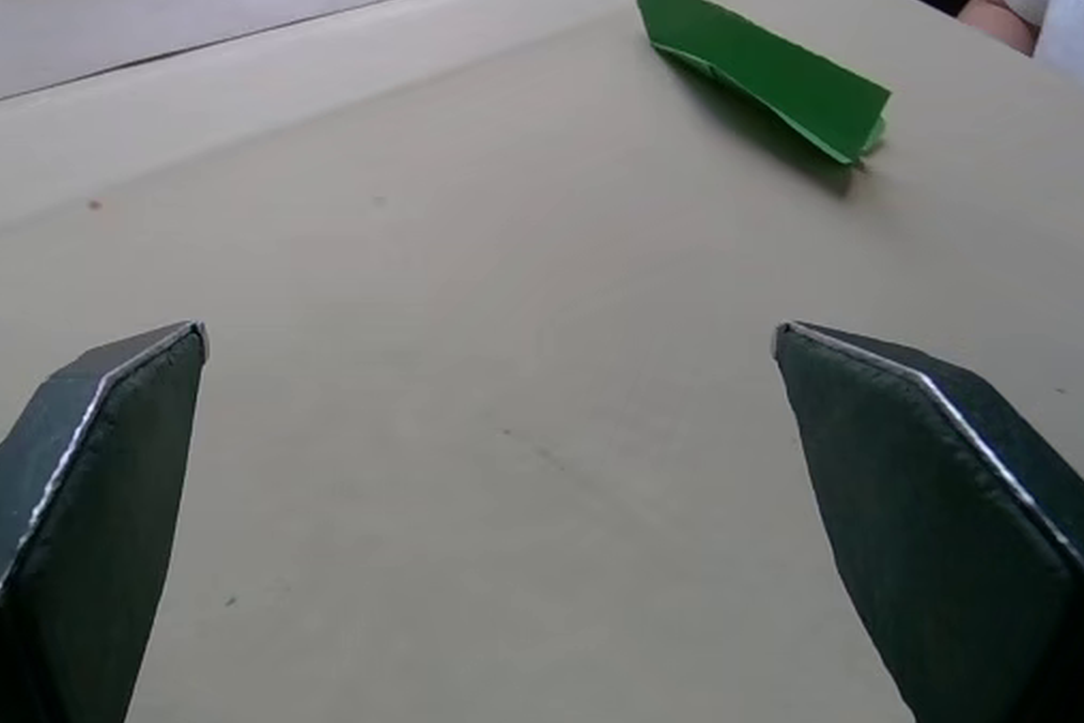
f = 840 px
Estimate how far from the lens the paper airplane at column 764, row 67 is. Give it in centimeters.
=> 37.4
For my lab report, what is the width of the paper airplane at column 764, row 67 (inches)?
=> 1.2
